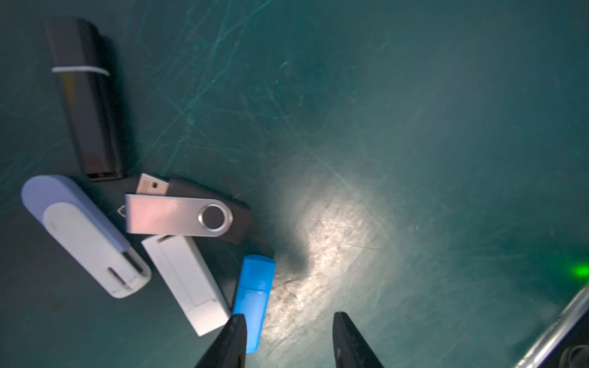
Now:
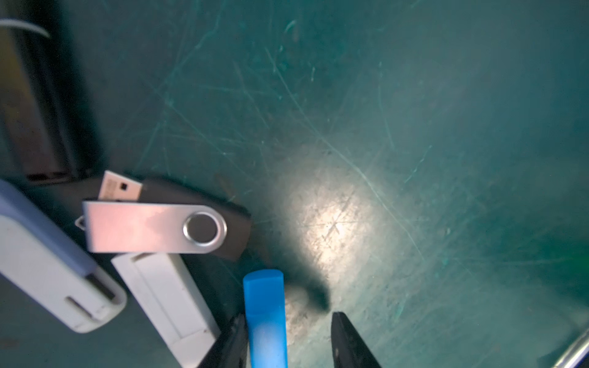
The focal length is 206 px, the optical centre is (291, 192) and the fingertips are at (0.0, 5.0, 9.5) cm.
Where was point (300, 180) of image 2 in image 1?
[291, 182]
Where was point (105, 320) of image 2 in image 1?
[136, 288]
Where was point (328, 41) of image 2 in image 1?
[312, 76]
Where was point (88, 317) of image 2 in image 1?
[123, 285]
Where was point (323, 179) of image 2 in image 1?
[310, 182]
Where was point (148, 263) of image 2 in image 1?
[170, 244]
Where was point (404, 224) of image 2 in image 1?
[378, 220]
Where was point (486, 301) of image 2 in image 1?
[455, 291]
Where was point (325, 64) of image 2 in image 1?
[310, 93]
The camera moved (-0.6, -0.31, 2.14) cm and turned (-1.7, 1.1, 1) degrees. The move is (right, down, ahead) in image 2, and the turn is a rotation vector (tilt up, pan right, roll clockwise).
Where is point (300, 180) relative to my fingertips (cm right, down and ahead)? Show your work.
In image 1: (291, 182)
Lens distortion: small
Corrected for the turn = (291, 182) rotated by (1.7, -1.1, -1) degrees = (287, 176)
Disparity in x = 287 - 300 = -13 px
Pixels from centre = 287 - 291 = -4 px
Depth = (focal length * move right - pixels from centre * move ahead) / disparity = (206 * (-0.6) - (-4) * 2.14) / (-13) = (-123.6 - (-8.56)) / (-13) = -115.04 / (-13) = 8.8 cm
Right of the camera = (x - centre x) * depth / focal length = (300 - 291) * 8.8 / 206 = 0.4 cm
Down from the camera = (y - centre y) * depth / focal length = (180 - 192) * 8.8 / 206 = -0.5 cm
From the fingertips = (right, down, depth) - fingertips = (0.4, -0.5, 8.8) - (0.0, 5.0, 9.5) = (0.4, -5.5, -0.7) cm
Between the fingers? no
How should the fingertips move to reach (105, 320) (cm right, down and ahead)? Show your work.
In image 1: (136, 288)
Lens distortion: small
Corrected for the turn = (136, 288) rotated by (1.7, -1.1, -1) degrees = (134, 285)
Disparity in y = 285 - 320 = -35 px
Pixels from centre = 285 - 192 = 93 px
Depth = (focal length * move down - pixels from centre * move ahead) / disparity = (206 * (-0.31) - 93 * 2.14) / (-35) = (-63.86 - 199.02) / (-35) = -262.88 / (-35) = 7.5 cm
Right of the camera ~ -6.8 cm
Down from the camera ~ 4.4 cm
From the fingertips = (right, down, depth) - fingertips = (-6.8, 4.4, 7.5) - (0.0, 5.0, 9.5) = (-6.8, -0.6, -2.0) cm
Between the fingers? no
